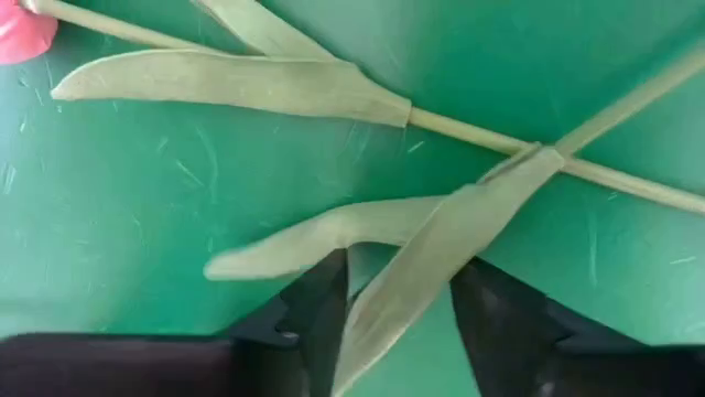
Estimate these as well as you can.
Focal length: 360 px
Question: What is the two-direction offset between the gripper axis and the leaf at pixel (300, 87)?
Answer: left: 2.6 cm, then up: 5.1 cm

Question: How far into the scene is the leaf at pixel (300, 87), counting from the camera?
Answer: ~10.0 cm

